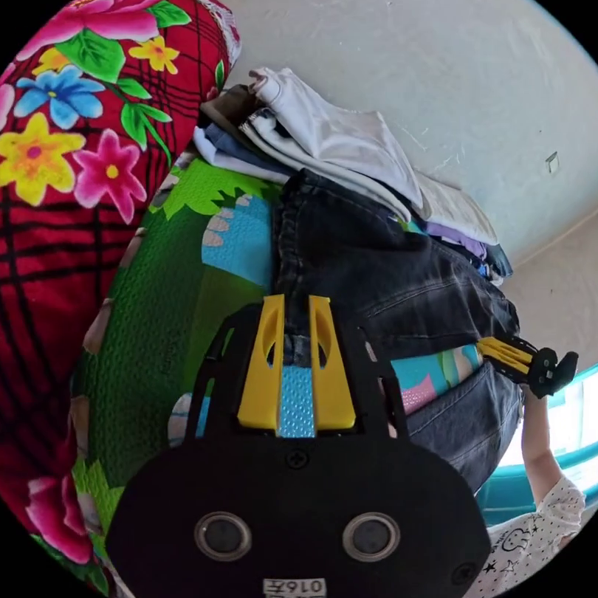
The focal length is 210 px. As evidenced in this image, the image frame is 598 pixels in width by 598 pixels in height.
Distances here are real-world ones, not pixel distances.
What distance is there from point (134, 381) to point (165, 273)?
10.2 cm

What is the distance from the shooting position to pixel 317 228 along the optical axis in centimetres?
28.9

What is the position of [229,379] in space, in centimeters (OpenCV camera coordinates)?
(-2.7, 3.1, 7.4)

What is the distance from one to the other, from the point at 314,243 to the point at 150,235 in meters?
0.203

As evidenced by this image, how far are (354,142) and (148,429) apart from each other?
1.586 feet

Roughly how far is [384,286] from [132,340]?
12.81 inches

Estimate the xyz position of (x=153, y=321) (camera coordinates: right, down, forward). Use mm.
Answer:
(-126, 20, 154)

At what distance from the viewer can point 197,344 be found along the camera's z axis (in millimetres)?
167

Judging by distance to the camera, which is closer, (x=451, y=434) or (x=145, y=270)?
(x=145, y=270)

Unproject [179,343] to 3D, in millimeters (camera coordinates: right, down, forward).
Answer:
(-102, 38, 159)

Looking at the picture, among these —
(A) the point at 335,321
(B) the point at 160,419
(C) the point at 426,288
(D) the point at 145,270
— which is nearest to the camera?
(A) the point at 335,321

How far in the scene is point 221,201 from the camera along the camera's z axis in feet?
0.806

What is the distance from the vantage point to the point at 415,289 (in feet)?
1.158

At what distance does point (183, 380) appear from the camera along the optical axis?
0.149 meters

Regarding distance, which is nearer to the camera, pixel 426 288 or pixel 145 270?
pixel 145 270

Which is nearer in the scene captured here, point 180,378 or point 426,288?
point 180,378

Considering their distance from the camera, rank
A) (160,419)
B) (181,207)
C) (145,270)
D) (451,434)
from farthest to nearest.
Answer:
1. (451,434)
2. (181,207)
3. (145,270)
4. (160,419)

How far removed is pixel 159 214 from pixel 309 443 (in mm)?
254

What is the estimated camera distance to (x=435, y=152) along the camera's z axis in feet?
1.996

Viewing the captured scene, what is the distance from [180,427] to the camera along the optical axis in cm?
13.1

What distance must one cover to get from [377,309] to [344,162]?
9.38 inches

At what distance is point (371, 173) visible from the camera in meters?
0.305

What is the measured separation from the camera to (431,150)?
60.4 cm
